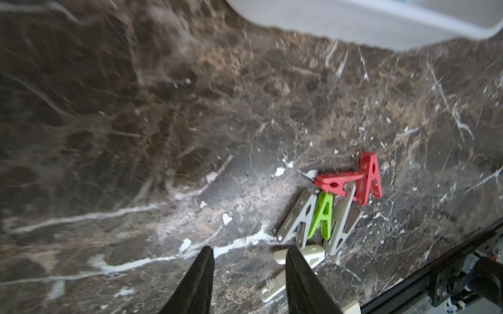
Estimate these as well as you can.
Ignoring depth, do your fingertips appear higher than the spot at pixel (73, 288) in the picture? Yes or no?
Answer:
Yes.
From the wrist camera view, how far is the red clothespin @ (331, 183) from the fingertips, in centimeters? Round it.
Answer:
About 12cm.
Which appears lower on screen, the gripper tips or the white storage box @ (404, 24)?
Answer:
In the image, the gripper tips appear lower than the white storage box @ (404, 24).
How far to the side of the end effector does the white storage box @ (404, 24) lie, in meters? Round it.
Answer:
0.10m to the right to line up with the white storage box @ (404, 24).
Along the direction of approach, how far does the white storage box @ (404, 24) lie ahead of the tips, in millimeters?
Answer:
It's 76mm.
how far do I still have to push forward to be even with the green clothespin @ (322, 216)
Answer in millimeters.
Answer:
Approximately 73mm.
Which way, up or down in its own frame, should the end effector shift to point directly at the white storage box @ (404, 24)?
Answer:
In the end effector's frame, the vertical direction toward the white storage box @ (404, 24) is up.
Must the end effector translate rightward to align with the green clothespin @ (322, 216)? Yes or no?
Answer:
yes
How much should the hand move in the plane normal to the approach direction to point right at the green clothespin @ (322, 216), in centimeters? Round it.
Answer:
To center the green clothespin @ (322, 216) on the tool axis, the gripper moves 8cm to the right and 4cm down.
